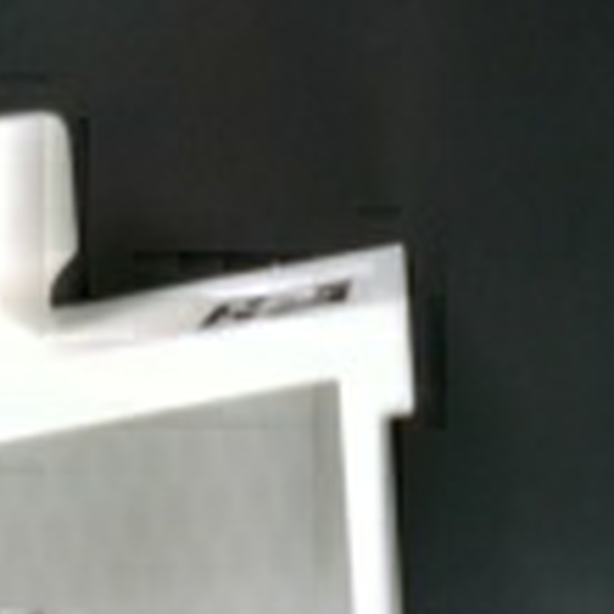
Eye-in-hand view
Query: Which of the spot at pixel (147, 594) and the spot at pixel (371, 410) is at the greater distance from the camera? Answer in JSON.
Result: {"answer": "spot at pixel (147, 594)"}
Query: Which is more close to camera, the spot at pixel (293, 30) or the spot at pixel (92, 360)? Answer in JSON.
Result: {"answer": "spot at pixel (92, 360)"}
Query: Could you estimate how far the spot at pixel (454, 41) is from the camera, in inches? Answer in JSON.
Result: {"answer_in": 5.6}
